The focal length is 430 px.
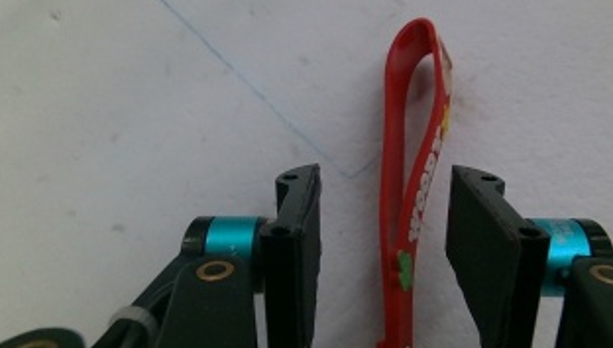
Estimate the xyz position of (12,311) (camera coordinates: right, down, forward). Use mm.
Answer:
(-84, 40, 129)

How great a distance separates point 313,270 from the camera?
3.35 inches

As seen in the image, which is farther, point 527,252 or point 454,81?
point 454,81

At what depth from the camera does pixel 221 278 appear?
0.226 feet

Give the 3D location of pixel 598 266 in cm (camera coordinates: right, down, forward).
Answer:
(4.9, 1.5, 6.6)

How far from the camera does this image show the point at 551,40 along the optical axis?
0.14m

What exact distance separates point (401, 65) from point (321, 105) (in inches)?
1.14

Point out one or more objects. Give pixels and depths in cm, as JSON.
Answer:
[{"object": "red strap", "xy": [411, 211], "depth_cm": 9.4}]

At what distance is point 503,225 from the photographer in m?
0.07

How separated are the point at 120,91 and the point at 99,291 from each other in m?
0.07

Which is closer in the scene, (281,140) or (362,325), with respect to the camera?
(362,325)

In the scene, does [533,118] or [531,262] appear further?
[533,118]

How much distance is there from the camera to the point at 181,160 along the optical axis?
140 mm

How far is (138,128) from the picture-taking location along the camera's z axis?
0.478 ft

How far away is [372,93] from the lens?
0.14 m

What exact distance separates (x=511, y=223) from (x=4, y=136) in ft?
0.52

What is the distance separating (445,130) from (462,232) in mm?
49

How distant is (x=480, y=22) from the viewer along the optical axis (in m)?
0.14
